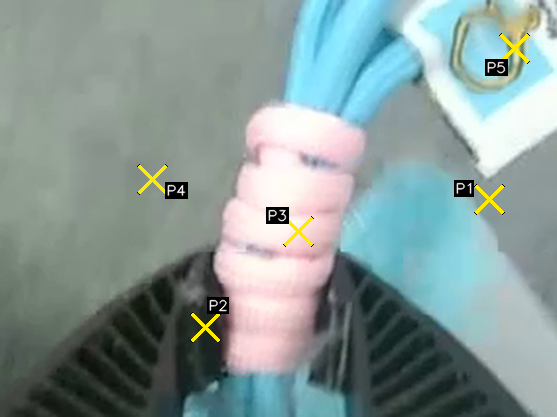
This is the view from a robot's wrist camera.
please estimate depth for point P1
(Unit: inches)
13.3 inches

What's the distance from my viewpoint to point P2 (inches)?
4.7 inches

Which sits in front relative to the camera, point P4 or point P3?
point P3

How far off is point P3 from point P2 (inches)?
0.7 inches

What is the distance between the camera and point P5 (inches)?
4.8 inches

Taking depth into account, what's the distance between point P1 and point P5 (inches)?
8.8 inches

